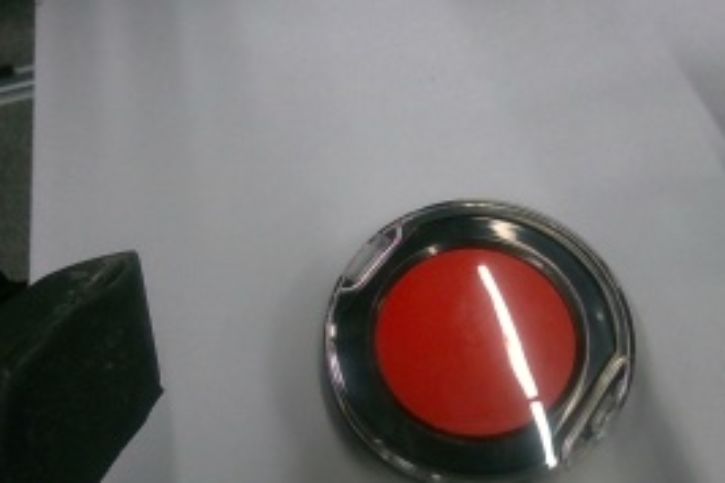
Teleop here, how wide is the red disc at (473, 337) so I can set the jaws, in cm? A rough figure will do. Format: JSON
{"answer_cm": 4}
